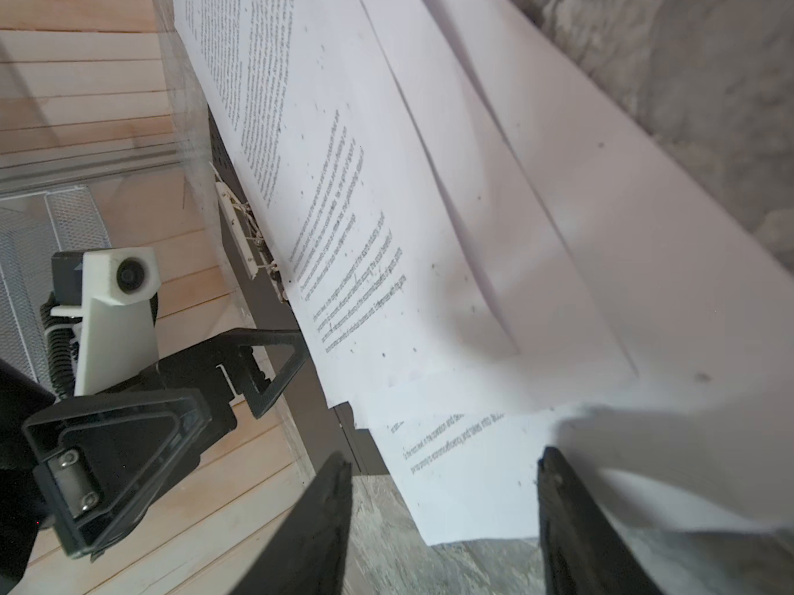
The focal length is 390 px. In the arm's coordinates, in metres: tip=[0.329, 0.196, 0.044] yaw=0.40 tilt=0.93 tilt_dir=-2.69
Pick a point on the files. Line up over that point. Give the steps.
Files: at (451, 212)
Where the gripper would land: (516, 410)
Error right in the image: about -0.025 m
Error up in the image: about 0.050 m
Image right, in the arm's axes = (cos(yaw), sin(yaw)) = (cos(0.40), sin(0.40)) = (0.921, 0.389)
Image up, in the arm's axes = (-sin(yaw), cos(yaw)) = (-0.389, 0.921)
Move = error right * image right + error up * image up = -0.025 * (0.921, 0.389) + 0.050 * (-0.389, 0.921) = (-0.042, 0.036) m
Goal = tip + move = (0.329, 0.196) + (-0.042, 0.036) = (0.287, 0.232) m
Distance to move = sqrt((-0.042)^2 + 0.036^2) = 0.055 m
Lined up to begin with (within 0.02 m)? 0.055 >= 0.02, so no
